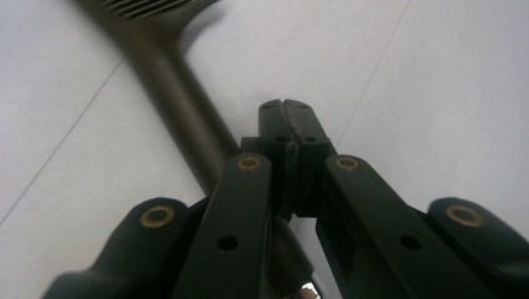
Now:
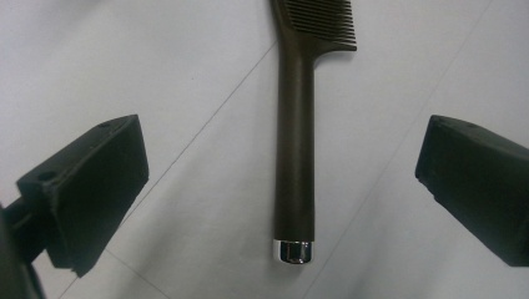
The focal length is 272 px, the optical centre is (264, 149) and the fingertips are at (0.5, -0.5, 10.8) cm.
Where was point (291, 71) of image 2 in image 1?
[160, 82]
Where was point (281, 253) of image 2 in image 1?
out of view
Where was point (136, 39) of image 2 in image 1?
out of view
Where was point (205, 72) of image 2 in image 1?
[34, 92]
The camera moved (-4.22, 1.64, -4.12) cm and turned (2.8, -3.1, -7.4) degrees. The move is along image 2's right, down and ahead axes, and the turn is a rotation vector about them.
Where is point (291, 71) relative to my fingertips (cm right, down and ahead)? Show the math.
Match in image 1: (160, 82)
Lens distortion: small
Corrected for the turn = (160, 82) rotated by (-2.8, 3.1, 7.4) degrees = (186, 86)
Disparity in x = 186 − 291 = -105 px
Pixels from centre = 186 − 264 = -78 px
Depth = (focal length × move right − pixels from centre × move ahead) ÷ disparity = (272 × (-4.22) − (-78) × (-4.12)) ÷ (-105) = (-1147.84 − 321.36) ÷ (-105) = -1469.2 ÷ (-105) = 14.0 cm
Right of the camera = (x − centre x) × depth ÷ focal length = (291 − 264) × 14.0 ÷ 272 = 1.4 cm
Down from the camera = (y − centre y) × depth ÷ focal length = (71 − 149) × 14.0 ÷ 272 = -4.0 cm
Offset = (right, down, depth) − fingertips = (1.4, -4.0, 14.0) − (0.5, -0.5, 10.8) = (0.9, -3.5, 3.2) cm
Would closing now pinch that exact spot? no
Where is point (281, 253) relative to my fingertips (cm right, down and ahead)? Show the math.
Match in image 1: out of view, so can't triangulate
Estimated depth ≈ 12.4 cm
Right of the camera = (x − centre x) × depth ÷ focal length = (281 − 264) × 12.4 ÷ 272 = 0.8 cm
Down from the camera = (y − centre y) × depth ÷ focal length = (253 − 149) × 12.4 ÷ 272 = 4.7 cm
Offset = (right, down, depth) − fingertips = (0.8, 4.7, 12.4) − (0.5, -0.5, 10.8) = (0.3, 5.2, 1.6) cm
Would closing now pinch that exact spot? no
